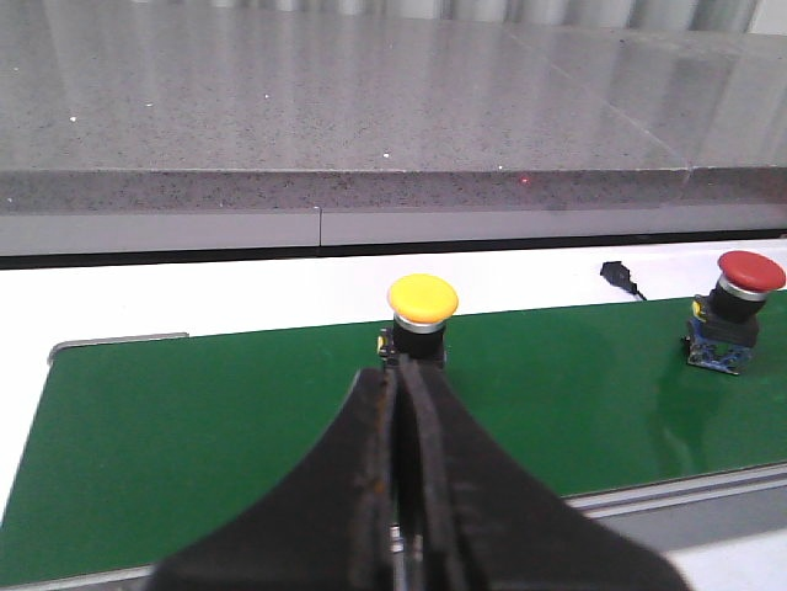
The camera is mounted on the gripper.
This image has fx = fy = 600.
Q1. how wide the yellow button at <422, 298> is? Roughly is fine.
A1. 4 cm.

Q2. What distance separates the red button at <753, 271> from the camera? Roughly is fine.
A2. 37 cm.

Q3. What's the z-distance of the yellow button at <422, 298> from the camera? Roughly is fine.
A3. 33 cm.

